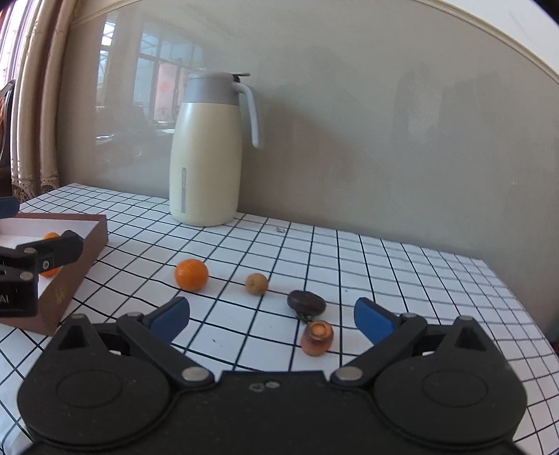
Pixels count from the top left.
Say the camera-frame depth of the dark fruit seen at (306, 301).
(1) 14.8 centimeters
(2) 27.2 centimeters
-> 2
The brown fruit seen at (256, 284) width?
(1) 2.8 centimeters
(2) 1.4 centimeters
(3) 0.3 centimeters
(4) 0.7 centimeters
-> 1
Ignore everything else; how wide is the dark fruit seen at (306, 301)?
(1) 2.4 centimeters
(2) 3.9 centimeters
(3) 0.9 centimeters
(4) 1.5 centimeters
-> 2
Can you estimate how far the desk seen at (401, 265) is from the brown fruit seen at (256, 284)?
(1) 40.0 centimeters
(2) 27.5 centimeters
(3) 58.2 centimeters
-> 2
